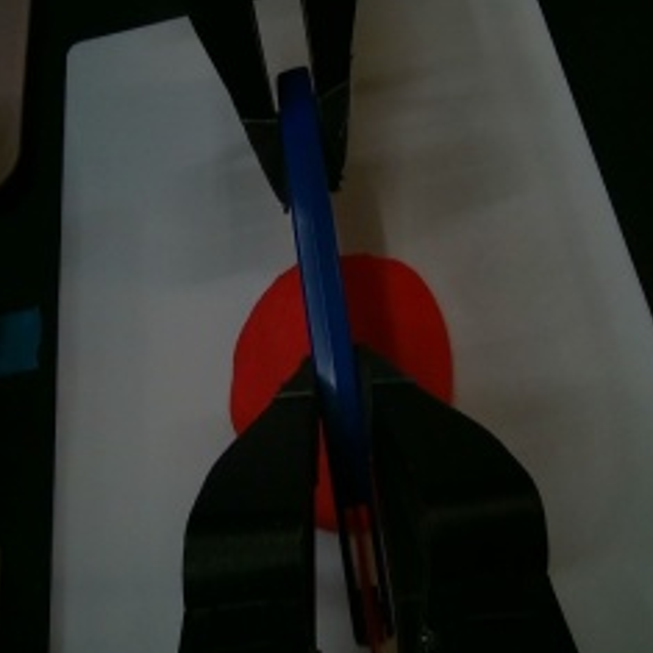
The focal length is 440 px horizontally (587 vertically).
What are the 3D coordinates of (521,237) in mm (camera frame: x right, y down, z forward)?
(86, -29, 190)

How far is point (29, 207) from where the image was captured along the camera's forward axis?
0.211 meters

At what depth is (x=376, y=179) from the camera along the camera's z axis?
0.200 m

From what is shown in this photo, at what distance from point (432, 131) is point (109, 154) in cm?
15.6

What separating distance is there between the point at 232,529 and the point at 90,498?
13.4cm

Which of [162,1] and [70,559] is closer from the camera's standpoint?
[70,559]

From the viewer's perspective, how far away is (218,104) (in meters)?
0.216

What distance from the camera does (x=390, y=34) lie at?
0.718 feet

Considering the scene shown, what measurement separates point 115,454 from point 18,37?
0.605ft

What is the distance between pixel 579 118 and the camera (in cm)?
20.3

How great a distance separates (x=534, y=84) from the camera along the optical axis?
0.207 meters

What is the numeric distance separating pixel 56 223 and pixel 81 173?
0.022 metres

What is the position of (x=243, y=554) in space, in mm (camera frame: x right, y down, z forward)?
(-13, 28, 71)

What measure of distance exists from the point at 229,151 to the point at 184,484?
0.116 meters

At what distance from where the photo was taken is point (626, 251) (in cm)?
18.6

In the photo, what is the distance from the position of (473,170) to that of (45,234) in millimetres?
203

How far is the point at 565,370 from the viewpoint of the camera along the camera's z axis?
17.7 cm

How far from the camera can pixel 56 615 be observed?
167 millimetres

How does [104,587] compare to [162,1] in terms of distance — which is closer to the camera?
[104,587]

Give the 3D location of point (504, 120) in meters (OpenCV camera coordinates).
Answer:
(0.084, -0.073, 0.204)
